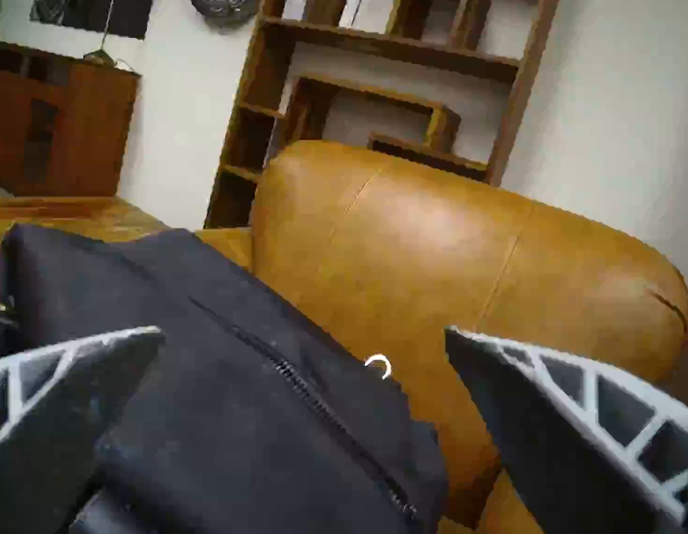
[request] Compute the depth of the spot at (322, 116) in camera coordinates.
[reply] 77.4 inches from the camera.
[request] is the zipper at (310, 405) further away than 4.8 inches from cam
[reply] Yes
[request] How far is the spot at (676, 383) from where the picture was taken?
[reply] 51.2 inches from the camera.
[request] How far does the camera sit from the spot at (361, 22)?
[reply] About 71.5 inches.
